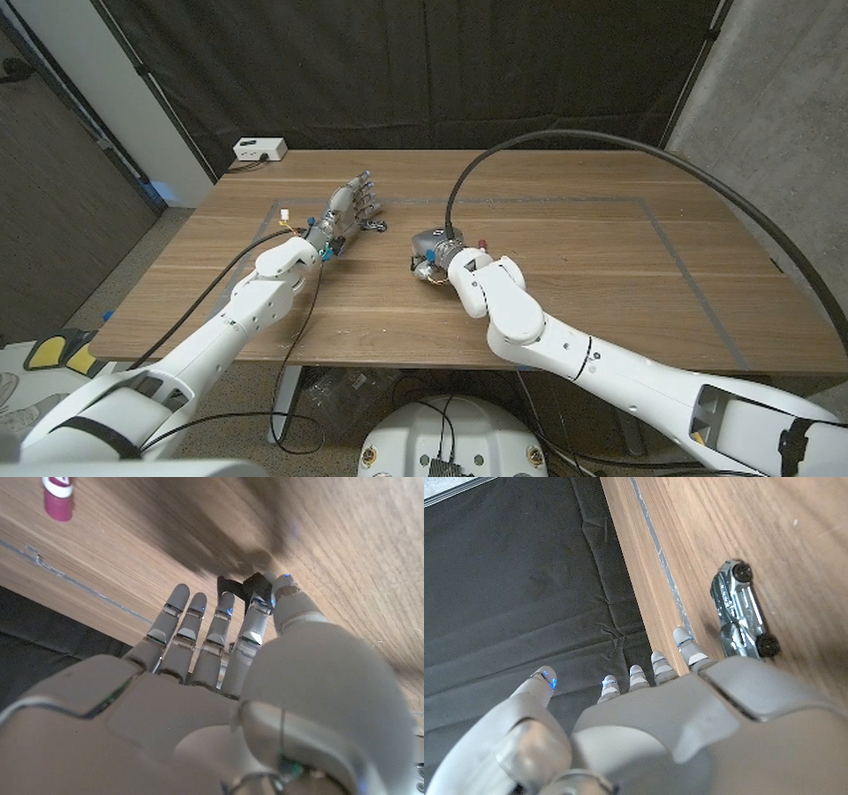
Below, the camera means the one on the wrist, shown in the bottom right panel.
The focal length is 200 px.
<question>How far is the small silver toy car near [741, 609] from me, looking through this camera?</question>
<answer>14.0 centimeters</answer>
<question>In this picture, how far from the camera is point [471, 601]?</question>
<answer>55.3 centimeters</answer>
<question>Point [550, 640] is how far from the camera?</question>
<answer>53.1 centimeters</answer>
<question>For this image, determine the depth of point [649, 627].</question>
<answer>46.7 centimeters</answer>
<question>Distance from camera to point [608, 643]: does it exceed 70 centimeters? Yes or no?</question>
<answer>no</answer>
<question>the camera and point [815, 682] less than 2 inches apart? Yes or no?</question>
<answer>no</answer>
